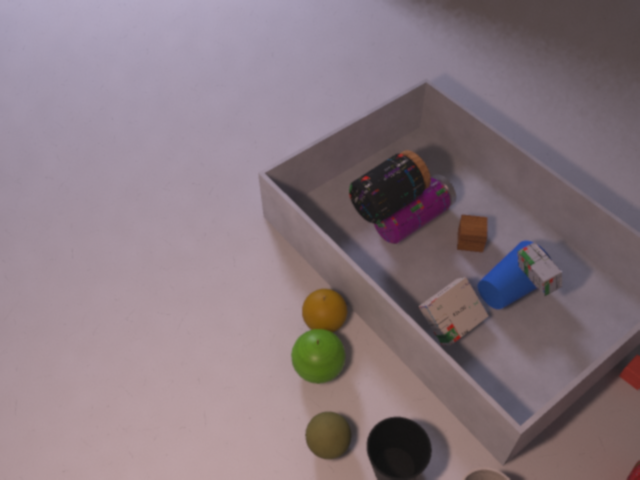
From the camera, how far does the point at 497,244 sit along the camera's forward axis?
1.224 meters

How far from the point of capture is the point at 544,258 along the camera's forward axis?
1050mm

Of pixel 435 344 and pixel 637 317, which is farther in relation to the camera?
pixel 637 317

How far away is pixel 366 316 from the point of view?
111.3 centimetres

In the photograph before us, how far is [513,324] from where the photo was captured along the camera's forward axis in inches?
44.18

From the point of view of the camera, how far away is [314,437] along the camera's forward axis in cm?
95.4

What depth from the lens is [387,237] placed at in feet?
3.972

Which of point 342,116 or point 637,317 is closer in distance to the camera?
point 637,317

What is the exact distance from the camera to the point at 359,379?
1.069 metres

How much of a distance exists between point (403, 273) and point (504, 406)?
0.925 feet

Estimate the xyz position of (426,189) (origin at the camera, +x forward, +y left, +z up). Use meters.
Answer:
(1.213, -0.190, 0.090)

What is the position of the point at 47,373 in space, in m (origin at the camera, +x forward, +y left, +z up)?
(1.084, 0.434, -0.213)

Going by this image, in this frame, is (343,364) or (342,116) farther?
(342,116)

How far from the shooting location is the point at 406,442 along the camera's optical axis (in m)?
0.978

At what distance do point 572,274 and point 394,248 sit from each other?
0.310 m

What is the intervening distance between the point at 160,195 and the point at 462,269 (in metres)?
0.586

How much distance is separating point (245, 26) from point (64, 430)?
3.386 feet
